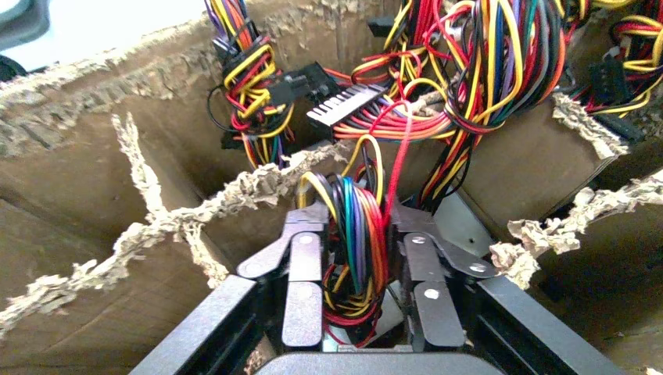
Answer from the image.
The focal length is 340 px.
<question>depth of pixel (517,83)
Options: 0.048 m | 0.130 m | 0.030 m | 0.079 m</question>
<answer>0.130 m</answer>
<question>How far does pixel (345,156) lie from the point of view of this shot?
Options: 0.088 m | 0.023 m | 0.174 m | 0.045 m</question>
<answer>0.174 m</answer>
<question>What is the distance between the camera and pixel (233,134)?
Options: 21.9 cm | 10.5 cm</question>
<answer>21.9 cm</answer>
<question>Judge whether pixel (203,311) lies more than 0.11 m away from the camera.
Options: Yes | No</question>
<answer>No</answer>
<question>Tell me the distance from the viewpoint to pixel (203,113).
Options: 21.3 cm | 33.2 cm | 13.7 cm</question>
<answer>21.3 cm</answer>
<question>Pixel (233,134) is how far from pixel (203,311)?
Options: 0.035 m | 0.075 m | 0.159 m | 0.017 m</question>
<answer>0.159 m</answer>
